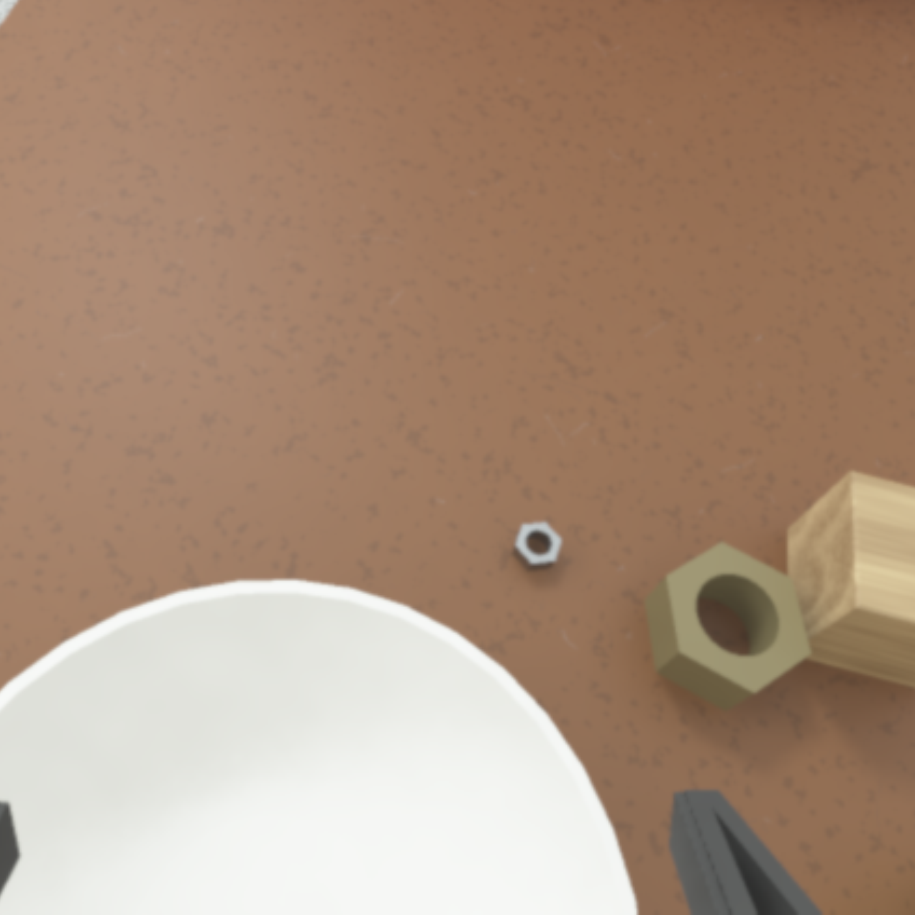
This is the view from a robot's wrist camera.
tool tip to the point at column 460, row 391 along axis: 0.21 meters
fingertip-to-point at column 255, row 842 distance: 0.14 meters
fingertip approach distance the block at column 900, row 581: 0.13 meters
